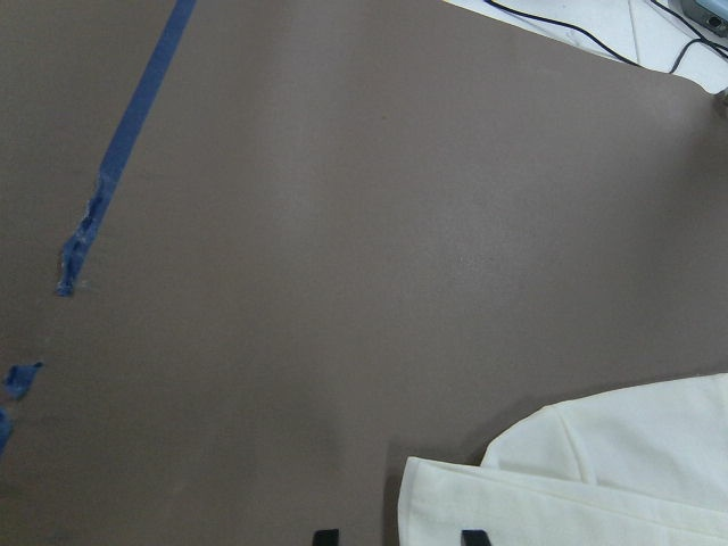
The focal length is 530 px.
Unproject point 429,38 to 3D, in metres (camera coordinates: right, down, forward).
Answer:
(0.041, -0.151, 0.335)

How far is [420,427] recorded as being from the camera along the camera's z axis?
228mm

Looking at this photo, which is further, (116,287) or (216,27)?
(216,27)

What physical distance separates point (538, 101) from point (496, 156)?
0.06m

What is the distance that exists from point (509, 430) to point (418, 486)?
0.166 feet

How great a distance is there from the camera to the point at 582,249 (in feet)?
0.97

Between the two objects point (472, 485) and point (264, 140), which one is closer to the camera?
point (472, 485)

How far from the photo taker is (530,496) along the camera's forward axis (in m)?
0.23

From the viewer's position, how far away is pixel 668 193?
0.33 metres

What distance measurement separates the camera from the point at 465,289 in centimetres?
26.3

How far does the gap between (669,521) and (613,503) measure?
29 mm

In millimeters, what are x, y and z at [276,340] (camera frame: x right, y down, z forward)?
(-37, 28, 227)

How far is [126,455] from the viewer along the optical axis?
0.635 feet

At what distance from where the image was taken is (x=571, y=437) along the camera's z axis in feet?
0.80

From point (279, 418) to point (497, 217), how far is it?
0.517ft

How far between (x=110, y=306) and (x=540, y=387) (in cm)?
19.4

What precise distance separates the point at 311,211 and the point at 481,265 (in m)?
0.09

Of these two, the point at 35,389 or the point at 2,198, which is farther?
the point at 2,198

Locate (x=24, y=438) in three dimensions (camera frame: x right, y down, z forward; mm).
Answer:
(-121, 58, 187)

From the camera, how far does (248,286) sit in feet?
0.77

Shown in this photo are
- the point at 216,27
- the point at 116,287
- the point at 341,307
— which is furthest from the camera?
the point at 216,27

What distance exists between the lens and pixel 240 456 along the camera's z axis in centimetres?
20.4

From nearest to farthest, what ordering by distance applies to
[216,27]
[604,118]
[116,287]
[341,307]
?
1. [116,287]
2. [341,307]
3. [216,27]
4. [604,118]
